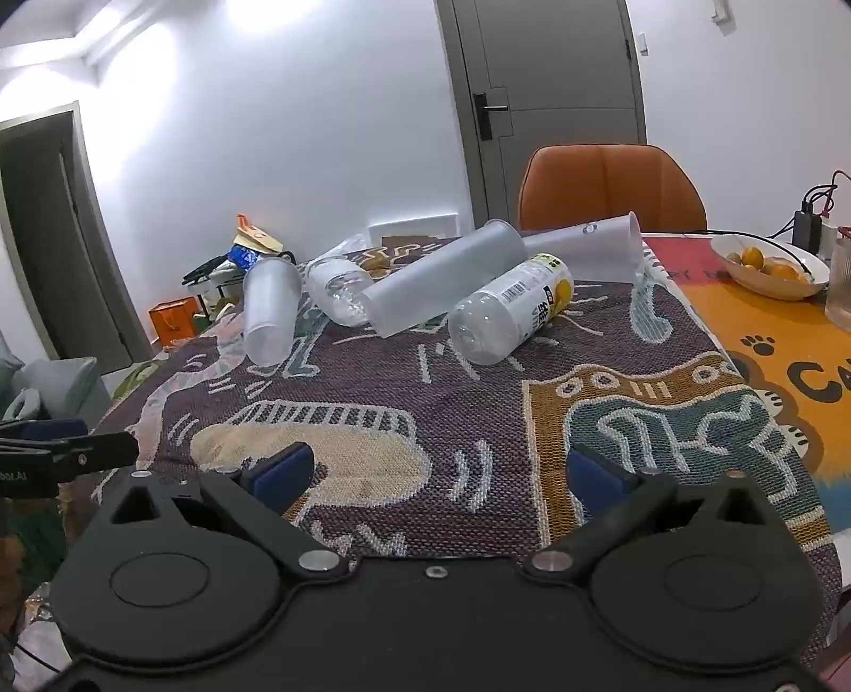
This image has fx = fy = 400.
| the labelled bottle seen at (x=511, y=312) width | 2.3 in. |
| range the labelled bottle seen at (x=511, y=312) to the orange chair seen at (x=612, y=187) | 28.4 in. |
